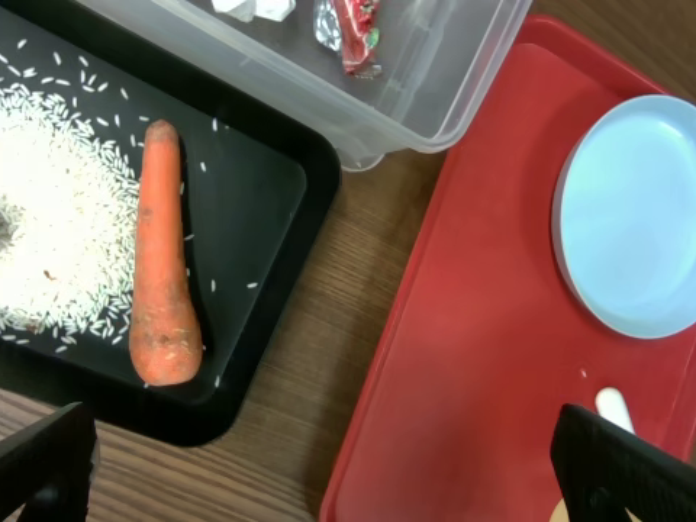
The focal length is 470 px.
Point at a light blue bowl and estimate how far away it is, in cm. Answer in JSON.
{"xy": [648, 200], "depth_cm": 37.7}
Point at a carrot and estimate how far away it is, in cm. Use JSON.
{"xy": [164, 324], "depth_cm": 24.7}
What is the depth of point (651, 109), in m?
0.360
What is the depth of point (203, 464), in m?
0.294
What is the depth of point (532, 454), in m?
0.360
